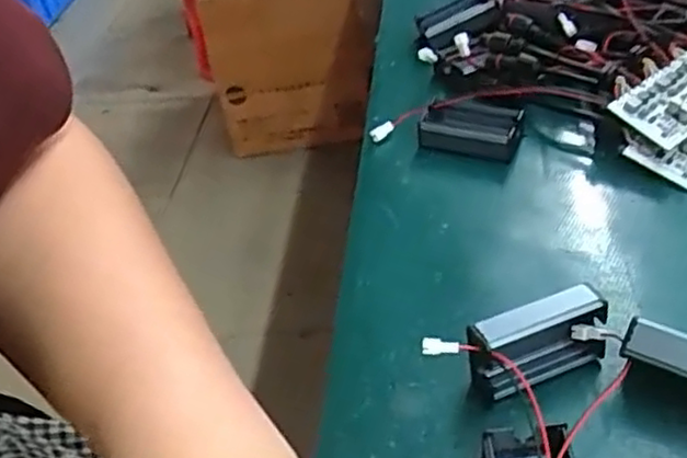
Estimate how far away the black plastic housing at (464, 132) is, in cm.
41.4
